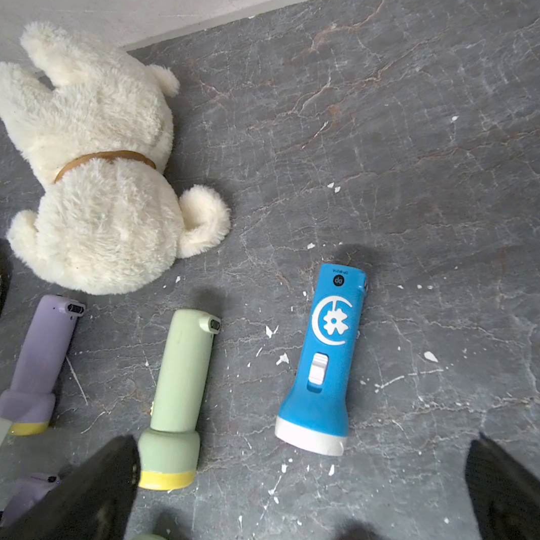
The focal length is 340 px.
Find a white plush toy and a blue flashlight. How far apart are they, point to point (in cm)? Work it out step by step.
White plush toy: at (109, 230), depth ≈ 26.2 cm
Blue flashlight: at (312, 418), depth ≈ 21.2 cm
Offset across the image ≈ 19.2 cm
Depth offset = 26.2 − 21.2 = 5.0 cm
Straight-line distance = √(offset across the image² + depth offset²) = √(19.2² + 5.0²) = 19.8 cm
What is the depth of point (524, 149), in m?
0.25
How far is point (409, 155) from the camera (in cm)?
27.8
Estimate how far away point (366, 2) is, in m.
0.34
